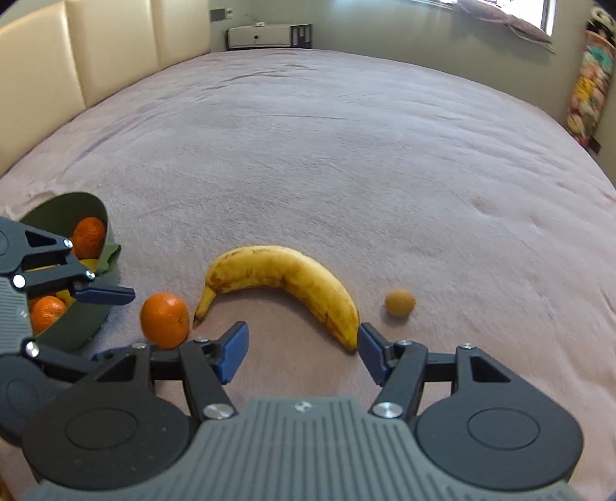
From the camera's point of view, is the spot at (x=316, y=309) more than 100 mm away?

yes

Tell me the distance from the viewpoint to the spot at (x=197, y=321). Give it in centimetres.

24.3 cm

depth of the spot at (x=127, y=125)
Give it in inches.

23.1 in

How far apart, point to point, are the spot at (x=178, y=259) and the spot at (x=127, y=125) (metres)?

0.560 m

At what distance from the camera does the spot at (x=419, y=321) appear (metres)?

0.237 m

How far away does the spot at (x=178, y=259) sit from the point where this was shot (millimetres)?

291 mm

